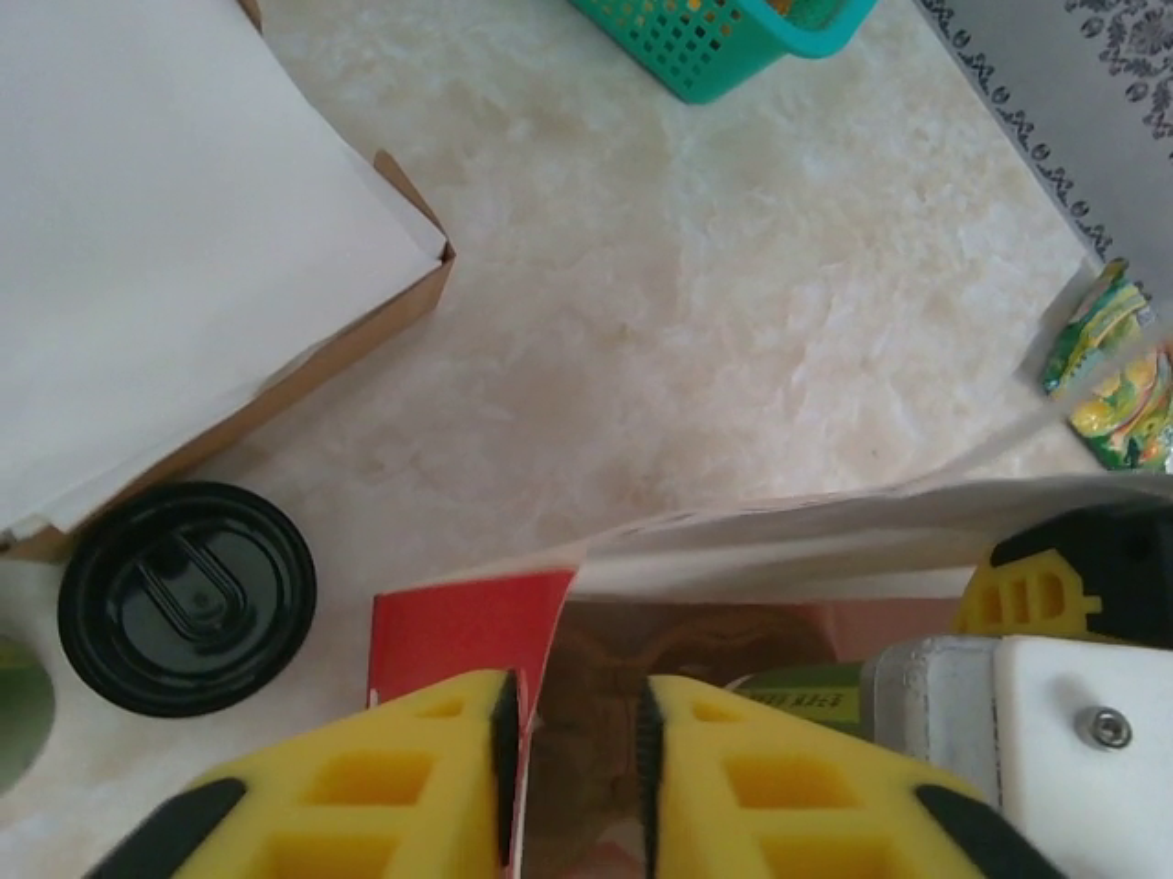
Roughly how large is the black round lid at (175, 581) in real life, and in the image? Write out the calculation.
Physical span ≈ 8.7 cm
Edges: (128, 500), (243, 696)
Apparent span = √((243 - 128)² + (696 - 500)²) = 227 px
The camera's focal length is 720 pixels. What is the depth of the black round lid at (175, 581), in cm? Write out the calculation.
Distance from the camera = focal length · physical span / apparent span = 720 · 8.7 / 227 = 27.6 cm
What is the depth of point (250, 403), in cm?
28.5
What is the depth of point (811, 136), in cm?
48.2
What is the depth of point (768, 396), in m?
0.427
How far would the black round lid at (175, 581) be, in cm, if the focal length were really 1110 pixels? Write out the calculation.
Distance from the camera = focal length · physical span / apparent span = 1110 · 8.7 / 227 = 42.5 cm
